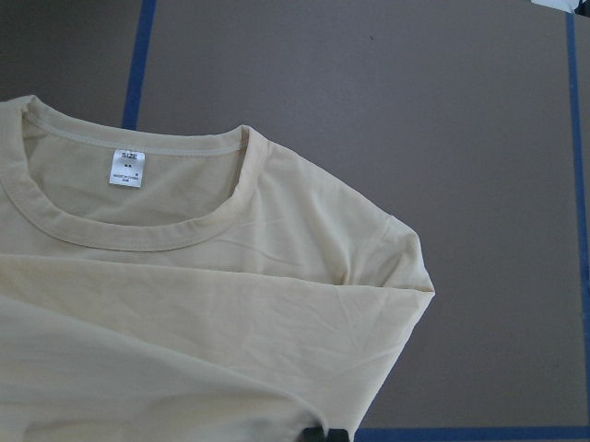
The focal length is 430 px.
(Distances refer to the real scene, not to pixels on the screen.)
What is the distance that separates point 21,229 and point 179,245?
0.101 metres

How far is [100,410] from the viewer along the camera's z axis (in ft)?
0.809

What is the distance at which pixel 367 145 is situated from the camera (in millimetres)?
354

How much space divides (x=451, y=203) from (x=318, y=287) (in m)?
0.139

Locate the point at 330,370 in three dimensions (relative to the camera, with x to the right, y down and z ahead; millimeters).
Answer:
(25, 107, 312)

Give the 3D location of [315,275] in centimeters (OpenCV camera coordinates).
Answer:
(1.5, 3.9, 32.3)

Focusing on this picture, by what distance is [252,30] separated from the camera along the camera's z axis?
347 mm

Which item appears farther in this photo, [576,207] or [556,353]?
[576,207]

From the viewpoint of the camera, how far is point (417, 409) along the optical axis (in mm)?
323

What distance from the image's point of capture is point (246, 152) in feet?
1.073

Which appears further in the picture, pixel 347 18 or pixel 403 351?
pixel 347 18

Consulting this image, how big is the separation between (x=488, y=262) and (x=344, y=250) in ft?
0.422

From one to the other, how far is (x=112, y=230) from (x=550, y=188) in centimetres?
37.4

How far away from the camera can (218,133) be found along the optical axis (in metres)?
0.325

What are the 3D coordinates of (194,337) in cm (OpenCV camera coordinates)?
(-6.9, 7.8, 29.4)

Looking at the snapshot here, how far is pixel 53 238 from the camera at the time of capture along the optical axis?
28.4cm

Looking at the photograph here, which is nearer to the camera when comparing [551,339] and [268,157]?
[268,157]

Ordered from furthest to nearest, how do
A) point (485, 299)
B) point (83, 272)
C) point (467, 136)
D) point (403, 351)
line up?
point (467, 136), point (485, 299), point (403, 351), point (83, 272)

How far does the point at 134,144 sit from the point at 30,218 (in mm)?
84

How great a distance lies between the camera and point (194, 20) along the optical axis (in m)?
0.337

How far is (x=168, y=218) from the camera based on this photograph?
0.304 meters

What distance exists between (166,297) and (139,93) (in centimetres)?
15.1

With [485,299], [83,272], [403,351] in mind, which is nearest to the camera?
[83,272]
